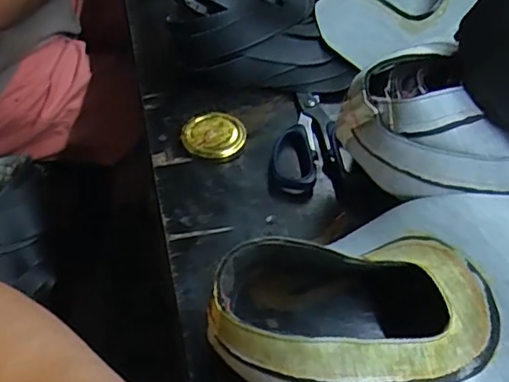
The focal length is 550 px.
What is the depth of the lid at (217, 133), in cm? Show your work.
Edge pixels: (180, 136), (246, 136)
Real size ≈ 6.1 cm
Apparent size = 246 - 180 = 66 px
Distance from the camera = focal length * real size / apparent size = 550 * 6.1 / 66 = 50.8 cm
